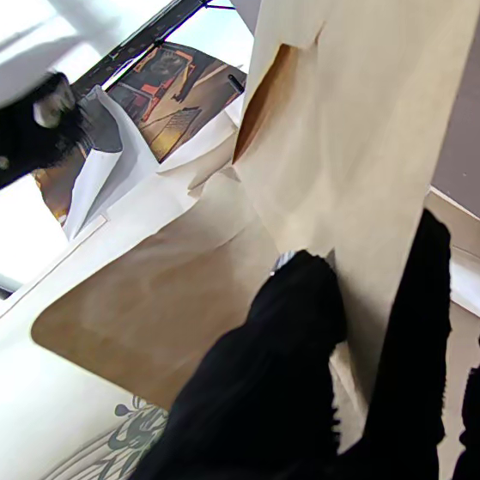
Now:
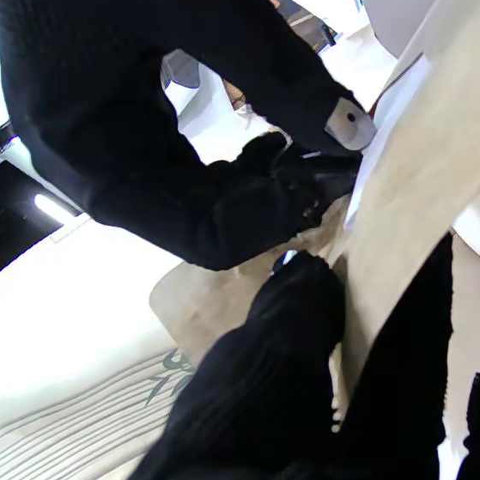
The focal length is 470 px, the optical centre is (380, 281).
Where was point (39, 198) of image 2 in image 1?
out of view
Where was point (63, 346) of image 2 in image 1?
out of view
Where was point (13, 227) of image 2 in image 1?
out of view
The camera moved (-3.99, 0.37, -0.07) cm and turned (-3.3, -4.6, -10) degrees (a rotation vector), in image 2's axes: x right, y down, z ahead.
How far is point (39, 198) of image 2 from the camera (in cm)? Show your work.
Match in image 1: out of view, so can't triangulate
Estimated depth ≈ 336.4 cm
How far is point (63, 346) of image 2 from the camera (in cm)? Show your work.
Match in image 1: out of view, so can't triangulate
Estimated depth ≈ 89.1 cm
